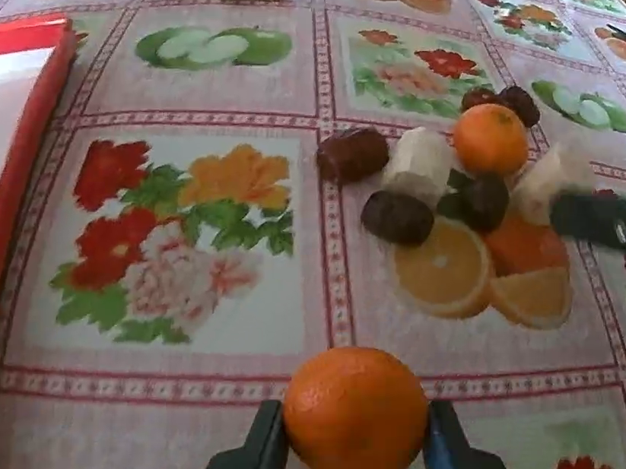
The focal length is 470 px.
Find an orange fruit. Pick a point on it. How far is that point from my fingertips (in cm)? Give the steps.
Where the fingertips would meet: pixel (352, 412), depth ≈ 13.1 cm
Orange fruit: pixel (354, 404), depth ≈ 10.1 cm
Forward = object depth − fingertip depth = 10.1 − 13.1 = -3.0 cm
Right of the fingertips ≈ 0.0 cm
Down from the fingertips ≈ -1.0 cm
Total distance = √(forward² + right² + down²) = √((-3.0)² + 0.0² + (-1.0)²) = 3.2 cm
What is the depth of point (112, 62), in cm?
20.1
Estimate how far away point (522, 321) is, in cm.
17.4
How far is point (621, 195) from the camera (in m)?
0.232
